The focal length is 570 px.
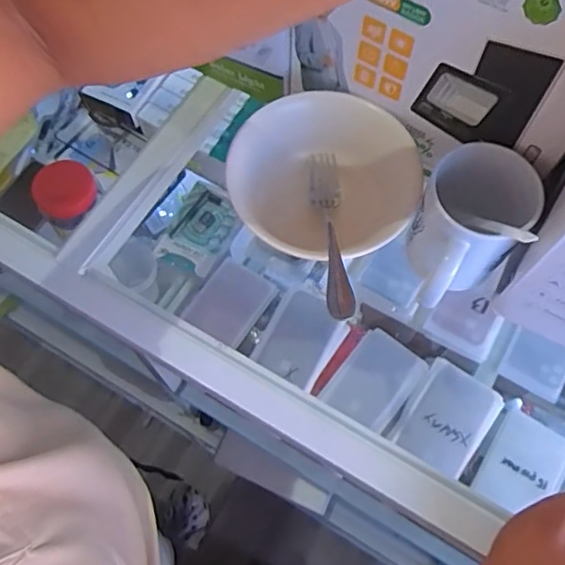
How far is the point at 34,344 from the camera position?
55.93 inches

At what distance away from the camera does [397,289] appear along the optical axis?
0.742 metres

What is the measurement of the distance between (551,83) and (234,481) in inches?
48.50

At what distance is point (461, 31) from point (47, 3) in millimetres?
262

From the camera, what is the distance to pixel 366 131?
0.500 m

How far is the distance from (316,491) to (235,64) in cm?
76.5

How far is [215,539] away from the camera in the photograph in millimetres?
1363

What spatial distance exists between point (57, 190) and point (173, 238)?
168 mm

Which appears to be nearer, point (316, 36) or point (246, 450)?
point (316, 36)

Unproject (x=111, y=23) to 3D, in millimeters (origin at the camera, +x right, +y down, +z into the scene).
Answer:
(-79, -120, 266)

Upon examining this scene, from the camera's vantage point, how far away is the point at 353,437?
17.25 inches

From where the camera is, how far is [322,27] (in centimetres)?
45.3

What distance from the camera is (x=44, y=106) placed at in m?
0.822

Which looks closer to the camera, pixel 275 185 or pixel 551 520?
pixel 551 520

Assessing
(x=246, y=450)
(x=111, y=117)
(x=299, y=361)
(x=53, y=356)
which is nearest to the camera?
(x=299, y=361)

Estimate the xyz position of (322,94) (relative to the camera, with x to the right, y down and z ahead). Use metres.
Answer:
(0.035, -0.162, 0.492)

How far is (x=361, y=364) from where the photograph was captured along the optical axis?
71.6 cm

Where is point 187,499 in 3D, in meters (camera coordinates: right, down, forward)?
(-0.220, 0.500, 1.319)

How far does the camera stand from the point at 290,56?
50.0 cm

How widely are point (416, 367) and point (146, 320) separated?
372 mm

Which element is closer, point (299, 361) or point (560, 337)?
point (560, 337)

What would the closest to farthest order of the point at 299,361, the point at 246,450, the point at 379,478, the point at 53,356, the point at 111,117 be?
the point at 379,478 < the point at 299,361 < the point at 111,117 < the point at 246,450 < the point at 53,356

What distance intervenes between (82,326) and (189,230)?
0.438 meters
